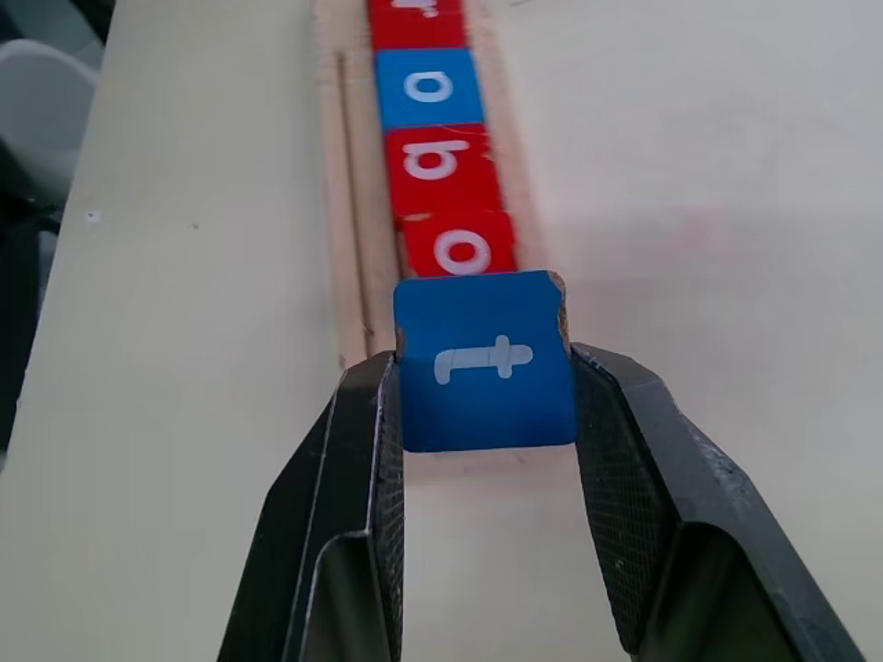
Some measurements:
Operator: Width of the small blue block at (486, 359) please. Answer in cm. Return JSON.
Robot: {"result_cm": 3.0}
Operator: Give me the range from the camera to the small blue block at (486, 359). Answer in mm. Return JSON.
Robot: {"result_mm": 96}
